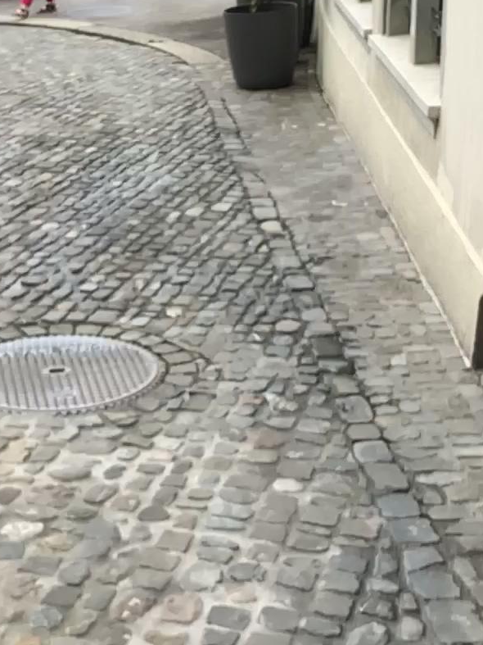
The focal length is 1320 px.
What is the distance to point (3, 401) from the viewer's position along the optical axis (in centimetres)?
411

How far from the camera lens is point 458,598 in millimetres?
3081

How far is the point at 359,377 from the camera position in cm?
430

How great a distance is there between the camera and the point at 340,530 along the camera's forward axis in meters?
3.38

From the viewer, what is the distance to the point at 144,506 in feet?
11.4

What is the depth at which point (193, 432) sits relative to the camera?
12.8 feet

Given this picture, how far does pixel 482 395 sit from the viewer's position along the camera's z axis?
13.5 feet

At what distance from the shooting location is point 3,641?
2854 millimetres
